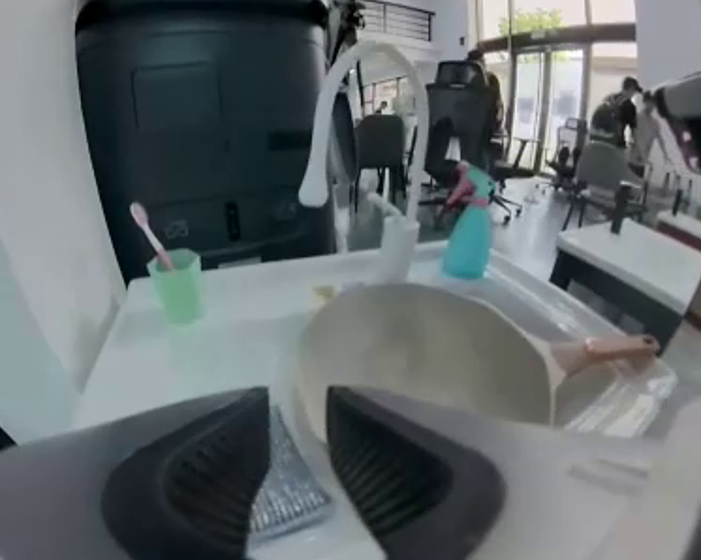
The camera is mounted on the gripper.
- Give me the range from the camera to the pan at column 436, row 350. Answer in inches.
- Approximately 17.6 inches
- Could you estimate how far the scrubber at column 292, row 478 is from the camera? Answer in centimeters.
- Approximately 21.7 centimeters
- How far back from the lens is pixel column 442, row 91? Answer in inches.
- Approximately 67.5 inches
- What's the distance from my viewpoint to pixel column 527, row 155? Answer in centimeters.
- Approximately 460.0 centimeters
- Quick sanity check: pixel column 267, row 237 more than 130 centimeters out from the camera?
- No
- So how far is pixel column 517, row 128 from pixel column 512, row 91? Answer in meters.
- Approximately 0.730 meters
